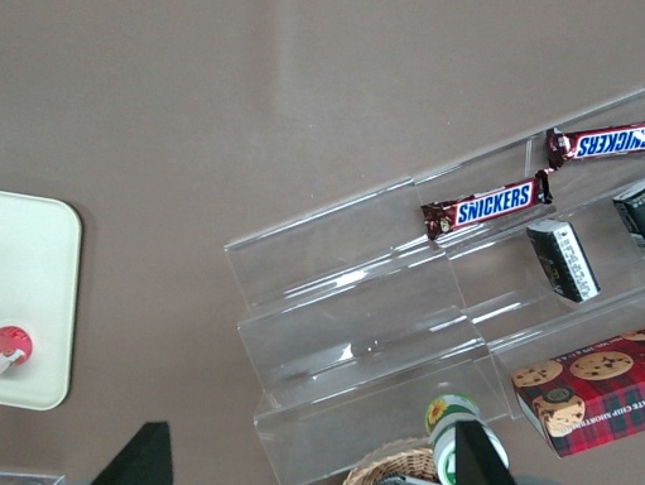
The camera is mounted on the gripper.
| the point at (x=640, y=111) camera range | 53.8 cm. |
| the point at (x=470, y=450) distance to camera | 12.0 cm. |
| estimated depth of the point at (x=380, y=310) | 55.8 cm. |
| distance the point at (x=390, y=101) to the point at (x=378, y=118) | 2.3 cm. |
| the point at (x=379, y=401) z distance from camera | 50.3 cm. |
